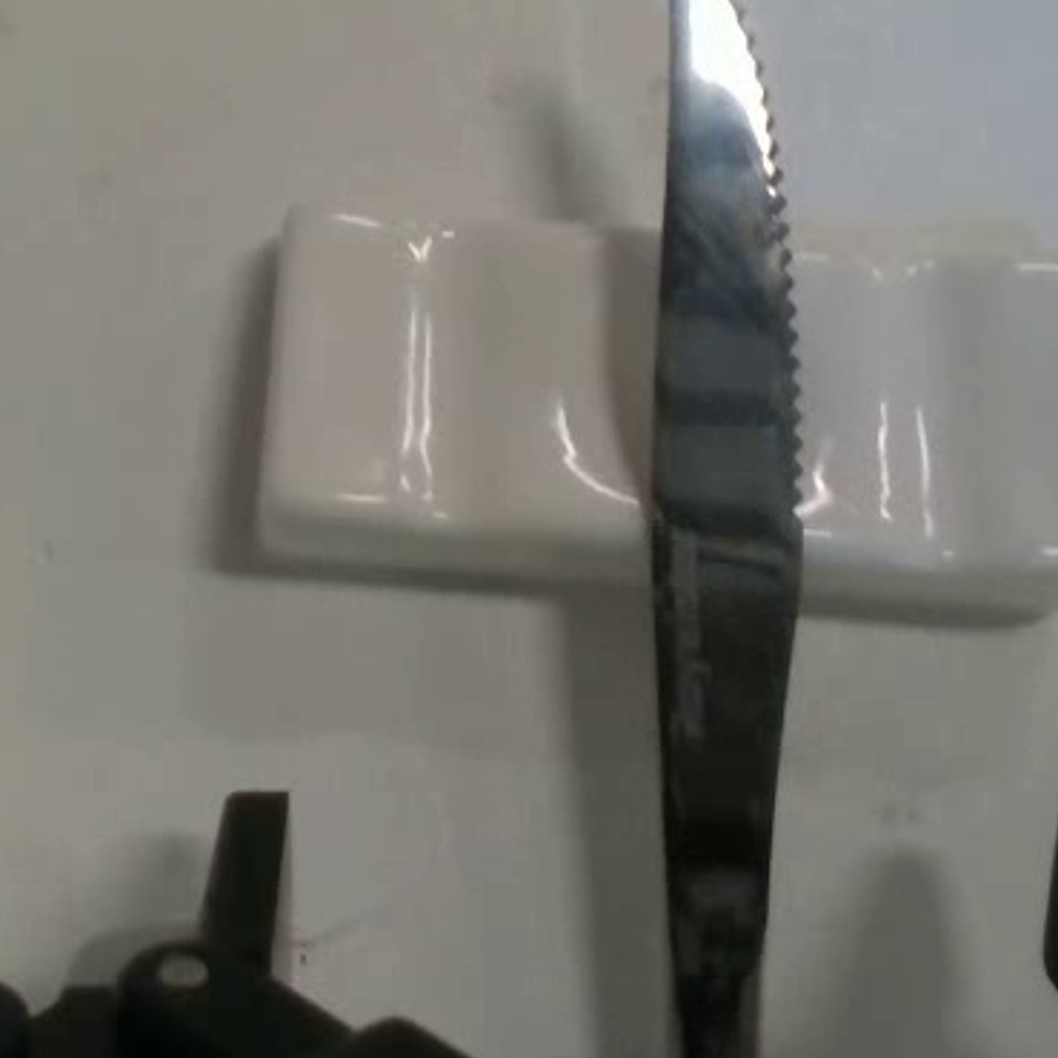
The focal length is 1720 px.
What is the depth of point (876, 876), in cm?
20.9
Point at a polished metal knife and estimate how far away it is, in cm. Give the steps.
Pixel: (727, 533)
Edges: (653, 508), (796, 508)
Size in pixels = 796 - 653 = 143 px
True size ≈ 1.6 cm
Distance from the camera = focal length · true size / size in pixels = 1720 · 1.6 / 143 = 19.2 cm
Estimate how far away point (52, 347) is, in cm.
21.4
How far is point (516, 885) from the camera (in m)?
0.20
